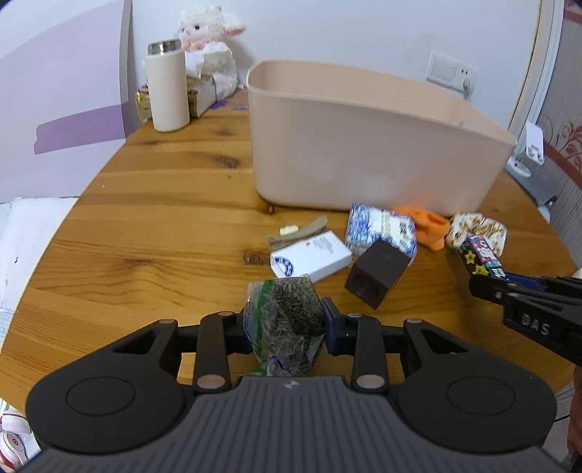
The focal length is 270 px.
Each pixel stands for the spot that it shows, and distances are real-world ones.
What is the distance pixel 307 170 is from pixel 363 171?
0.159 ft

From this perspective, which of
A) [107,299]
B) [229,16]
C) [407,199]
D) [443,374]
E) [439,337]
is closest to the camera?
[443,374]

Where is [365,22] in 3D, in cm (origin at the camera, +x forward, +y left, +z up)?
(48.6, -18.0, 52.2)

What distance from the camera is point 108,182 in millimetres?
289

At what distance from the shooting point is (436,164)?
217 millimetres

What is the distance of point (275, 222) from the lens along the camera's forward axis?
257mm

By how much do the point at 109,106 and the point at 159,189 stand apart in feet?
1.480

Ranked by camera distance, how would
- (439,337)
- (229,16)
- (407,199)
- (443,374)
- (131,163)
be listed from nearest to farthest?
1. (443,374)
2. (439,337)
3. (407,199)
4. (131,163)
5. (229,16)

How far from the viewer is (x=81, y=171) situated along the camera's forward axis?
1.934ft

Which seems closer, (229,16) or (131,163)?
(131,163)

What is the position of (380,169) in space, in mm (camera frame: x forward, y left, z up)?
(225, -78, 59)

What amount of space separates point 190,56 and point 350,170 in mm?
404

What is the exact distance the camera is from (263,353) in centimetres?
10.4

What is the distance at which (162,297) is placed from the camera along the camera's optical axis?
19.0cm

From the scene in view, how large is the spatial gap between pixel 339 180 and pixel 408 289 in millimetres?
113

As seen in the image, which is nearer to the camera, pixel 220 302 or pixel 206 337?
pixel 206 337

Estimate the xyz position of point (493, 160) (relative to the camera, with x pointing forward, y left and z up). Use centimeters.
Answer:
(21.1, -20.4, 7.7)

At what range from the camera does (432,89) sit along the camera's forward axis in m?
0.331

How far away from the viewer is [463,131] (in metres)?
0.187

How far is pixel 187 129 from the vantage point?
0.401 m

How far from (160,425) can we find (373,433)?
4.4 cm

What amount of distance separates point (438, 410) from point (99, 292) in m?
0.238

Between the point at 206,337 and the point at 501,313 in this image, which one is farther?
the point at 501,313
